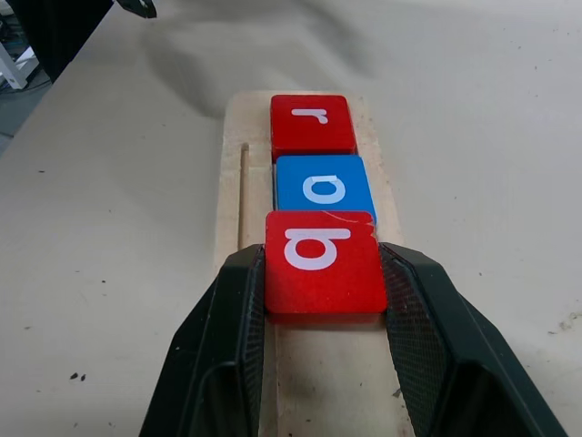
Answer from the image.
How far does the surface at (181, 280) sit from the surface at (479, 235) (cm)? No need to be exact.
Answer: 10
Estimate the distance from the camera to the surface at (441, 221). Report lengths in cm. No need to be exact.
Answer: 13
which one is more distant the surface at (304, 291) or the surface at (181, 280)
Answer: surface at (181, 280)
Is the surface at (496, 289) nearer to the point the photo was taken from than the surface at (225, 34)?
Answer: Yep.
Estimate the distance from the camera to the surface at (479, 235). Report lengths in cm. No need to be exact.
Answer: 12
What's the depth of the surface at (239, 183) in this frame (cm)? No need to be exact.
Answer: 12
Measure how far the surface at (441, 221) and the surface at (225, 34) are from each other. Report lengths in cm. No need to be exact.
Answer: 15
